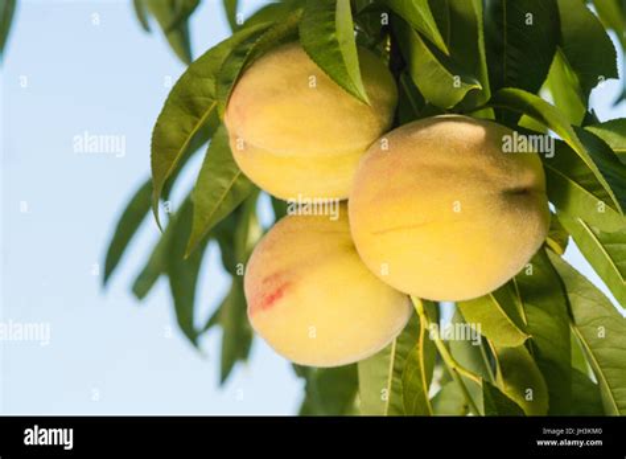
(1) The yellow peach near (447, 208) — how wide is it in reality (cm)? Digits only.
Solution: 7.0
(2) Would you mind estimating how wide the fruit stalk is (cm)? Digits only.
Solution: 0.4
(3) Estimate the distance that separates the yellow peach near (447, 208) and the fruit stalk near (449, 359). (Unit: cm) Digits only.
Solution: 10.0
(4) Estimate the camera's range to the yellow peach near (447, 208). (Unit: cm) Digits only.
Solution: 57.4
